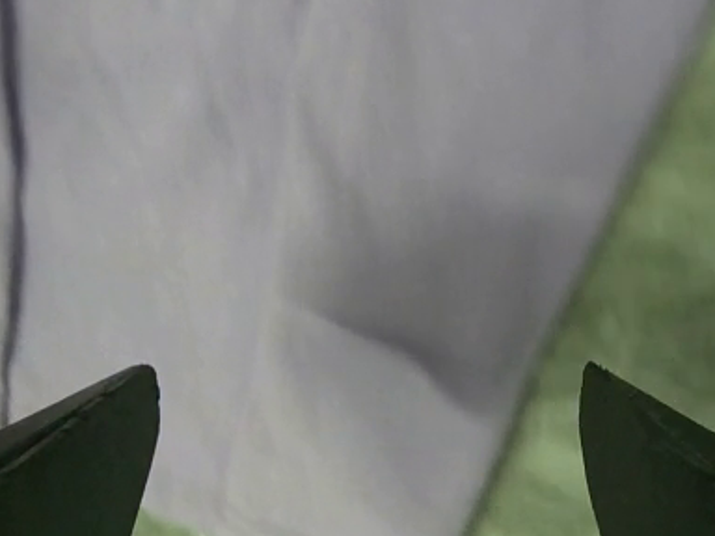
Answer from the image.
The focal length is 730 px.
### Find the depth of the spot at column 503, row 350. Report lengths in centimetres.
About 16.5 centimetres

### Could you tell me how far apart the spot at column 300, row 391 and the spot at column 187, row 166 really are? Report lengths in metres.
About 0.066 metres

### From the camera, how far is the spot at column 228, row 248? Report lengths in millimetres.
About 186 millimetres

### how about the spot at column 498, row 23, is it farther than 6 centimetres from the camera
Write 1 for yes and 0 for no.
1

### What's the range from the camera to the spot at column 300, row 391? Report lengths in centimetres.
About 19.9 centimetres

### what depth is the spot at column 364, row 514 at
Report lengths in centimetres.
About 21.1 centimetres

